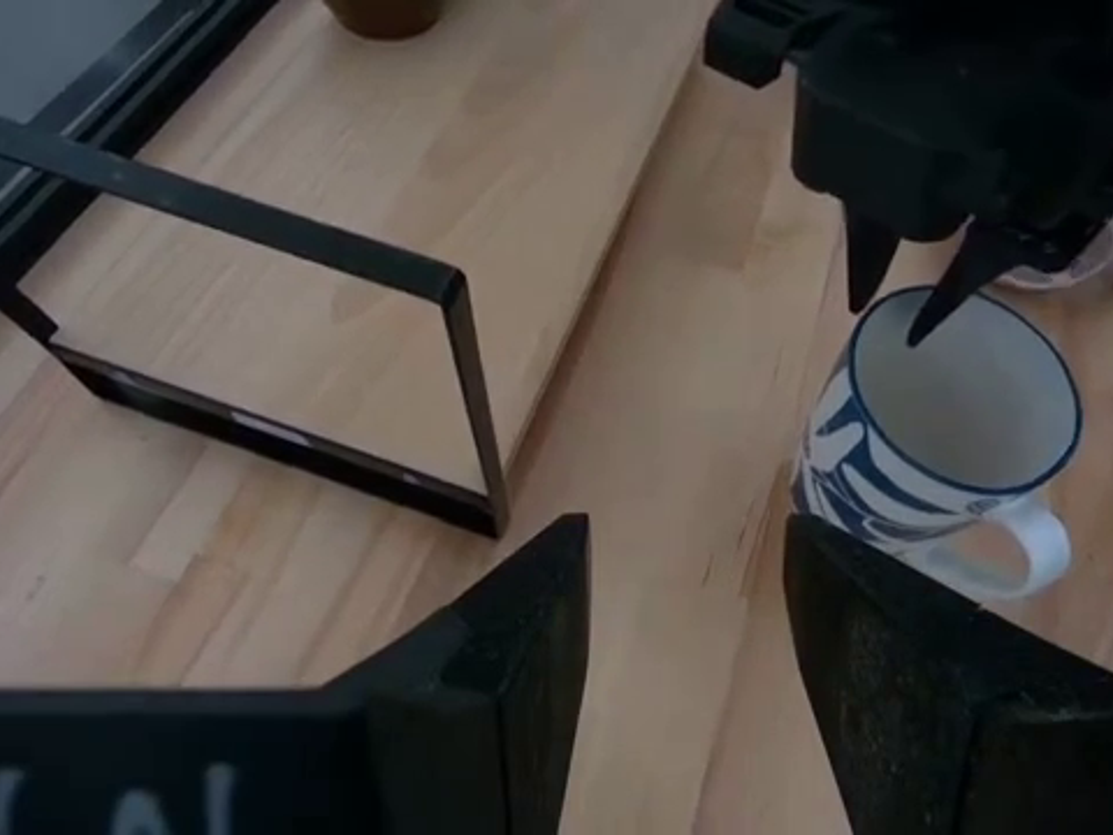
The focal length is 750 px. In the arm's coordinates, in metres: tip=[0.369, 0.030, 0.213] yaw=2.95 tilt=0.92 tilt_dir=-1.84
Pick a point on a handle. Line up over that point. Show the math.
Handle: pixel (1026, 518)
Where the gripper would land: (603, 773)
Error right in the image ≈ 0.135 m
Error up in the image ≈ 0.067 m
Image right, in the arm's axes = (cos(yaw), sin(yaw)) = (cos(2.95), sin(2.95)) = (-0.982, 0.190)
Image up, in the arm's axes = (-sin(yaw), cos(yaw)) = (-0.190, -0.982)
Move = error right · image right + error up · image up = 0.135 · (-0.982, 0.190) + 0.067 · (-0.190, -0.982) = (-0.145, -0.040) m
New position = tip + move = (0.369, 0.030) + (-0.145, -0.040) = (0.224, -0.010) m
Length of the move = √((-0.145)² + (-0.040)²) = 0.150 m
Already lined up (within 0.02 m)? 0.150 ≥ 0.02, so no
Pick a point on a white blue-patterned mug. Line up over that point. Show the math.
White blue-patterned mug: pixel (942, 432)
Where the gripper would land: (603, 773)
Error right in the image ≈ 0.108 m
Error up in the image ≈ 0.094 m
Image right, in the arm's axes = (cos(yaw), sin(yaw)) = (cos(2.95), sin(2.95)) = (-0.982, 0.190)
Image up, in the arm's axes = (-sin(yaw), cos(yaw)) = (-0.190, -0.982)
Move = error right · image right + error up · image up = 0.108 · (-0.982, 0.190) + 0.094 · (-0.190, -0.982) = (-0.124, -0.072) m
New position = tip + move = (0.369, 0.030) + (-0.124, -0.072) = (0.245, -0.042) m
Length of the move = √((-0.124)² + (-0.072)²) = 0.143 m
Already lined up (within 0.02 m)? 0.143 ≥ 0.02, so no
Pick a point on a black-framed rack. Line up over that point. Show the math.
Black-framed rack: pixel (86, 165)
Where the gripper would land: (603, 773)
Error right in the image ≈ -0.139 m
Error up in the image ≈ 0.107 m
Image right, in the arm's axes = (cos(yaw), sin(yaw)) = (cos(2.95), sin(2.95)) = (-0.982, 0.190)
Image up, in the arm's axes = (-sin(yaw), cos(yaw)) = (-0.190, -0.982)
Move = error right · image right + error up · image up = -0.139 · (-0.982, 0.190) + 0.107 · (-0.190, -0.982) = (0.116, -0.131) m
New position = tip + move = (0.369, 0.030) + (0.116, -0.131) = (0.485, -0.101) m
Length of the move = √(0.116² + (-0.131)²) = 0.175 m
Already lined up (within 0.02 m)? 0.175 ≥ 0.02, so no
